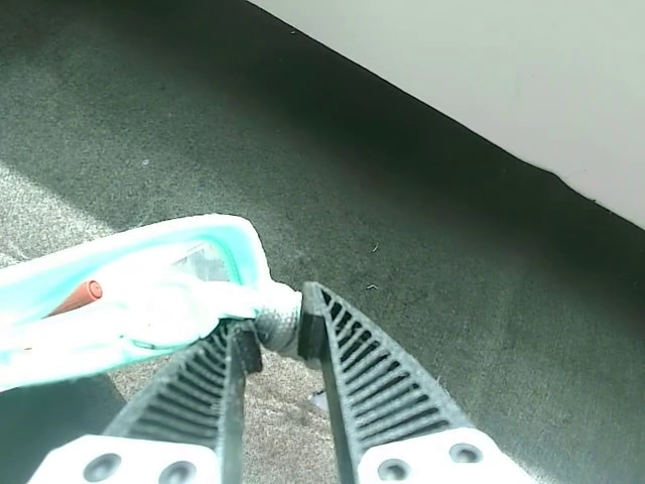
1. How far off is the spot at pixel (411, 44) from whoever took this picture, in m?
0.334 metres.
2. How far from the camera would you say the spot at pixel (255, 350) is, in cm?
11.7 centimetres.
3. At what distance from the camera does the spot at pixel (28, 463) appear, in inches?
8.9 inches.
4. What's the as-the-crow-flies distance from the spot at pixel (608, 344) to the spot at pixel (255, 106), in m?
0.274 metres.
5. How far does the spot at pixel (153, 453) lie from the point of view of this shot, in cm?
7.3 centimetres.
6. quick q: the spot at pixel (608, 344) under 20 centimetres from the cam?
No.
